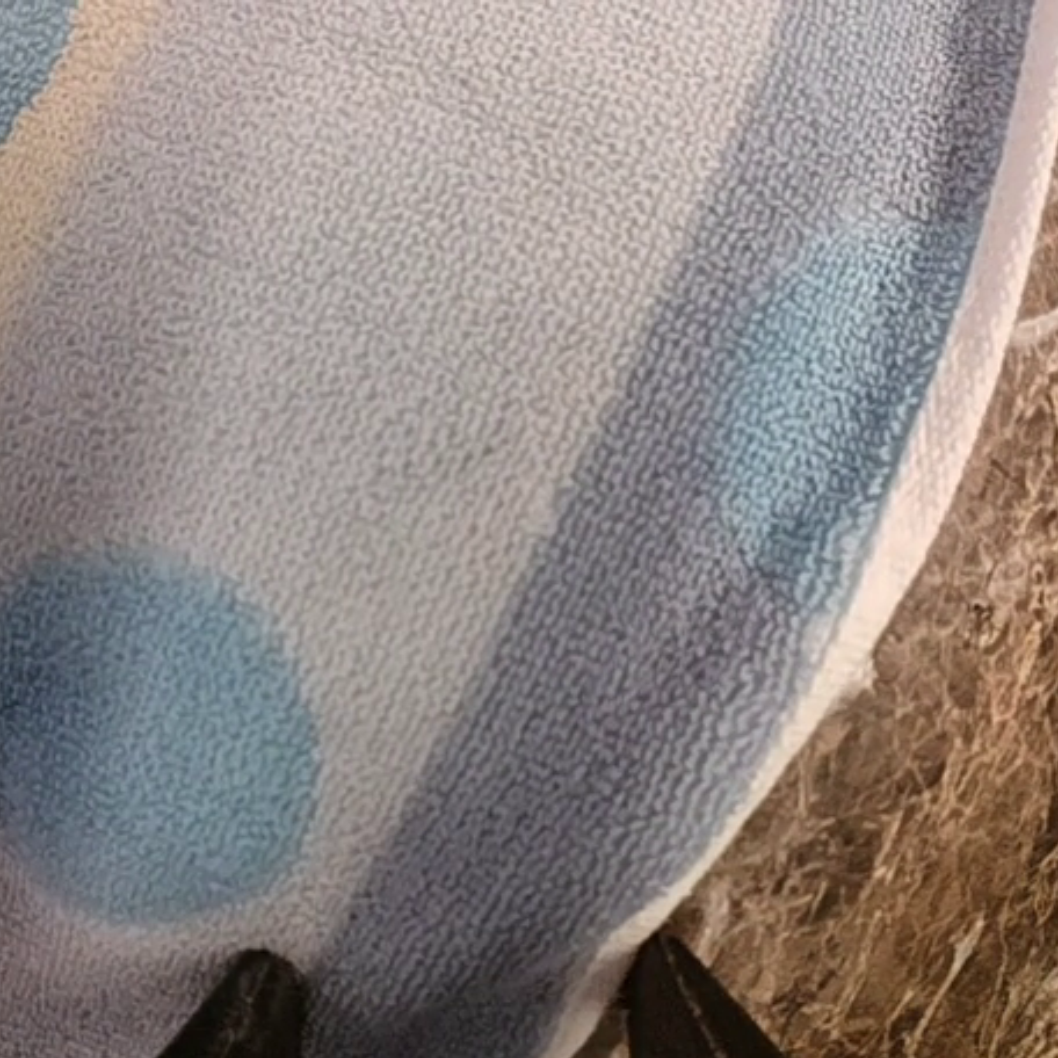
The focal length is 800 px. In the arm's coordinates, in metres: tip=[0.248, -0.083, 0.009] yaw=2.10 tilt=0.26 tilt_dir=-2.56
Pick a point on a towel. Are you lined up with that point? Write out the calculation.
Towel: pixel (337, 465)
Where the gripper would land: (463, 982)
Offset right in the picture ≈ -0.011 m
Offset up in the picture ≈ 0.066 m
Picture right, in the arm's axes = (cos(yaw), sin(yaw)) = (cos(2.10), sin(2.10)) = (-0.505, 0.863)
Picture up, in the arm's axes = (-sin(yaw), cos(yaw)) = (-0.863, -0.505)
Move = offset right × picture right + offset up × picture up = -0.011 × (-0.505, 0.863) + 0.066 × (-0.863, -0.505) = (-0.051, -0.043) m
New position = tip + move = (0.248, -0.083) + (-0.051, -0.043) = (0.197, -0.126) m
Length of the move = √((-0.051)² + (-0.043)²) = 0.067 m
Lined up (within 0.02 m)? 0.067 ≥ 0.02, so no
